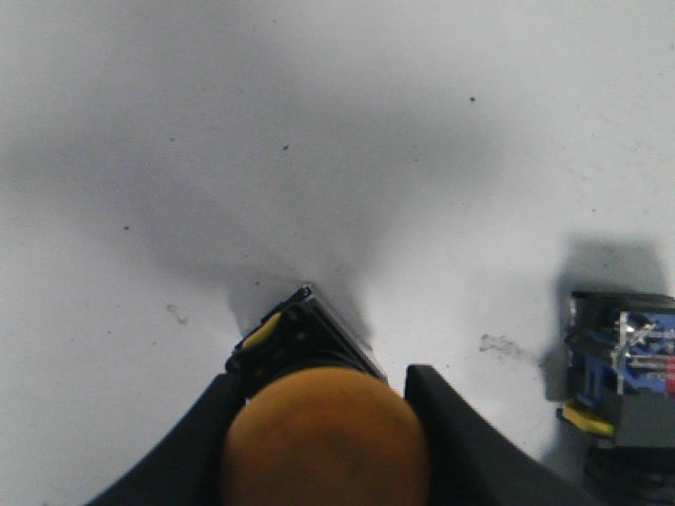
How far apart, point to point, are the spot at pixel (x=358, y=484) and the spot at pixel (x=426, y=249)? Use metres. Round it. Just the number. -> 0.10
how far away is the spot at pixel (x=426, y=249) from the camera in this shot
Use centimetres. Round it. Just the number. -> 17
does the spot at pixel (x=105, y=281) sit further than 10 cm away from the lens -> Yep.
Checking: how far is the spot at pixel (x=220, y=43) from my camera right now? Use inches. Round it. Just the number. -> 6
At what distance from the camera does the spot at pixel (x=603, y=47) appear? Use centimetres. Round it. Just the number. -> 16
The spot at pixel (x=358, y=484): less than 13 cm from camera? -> Yep.
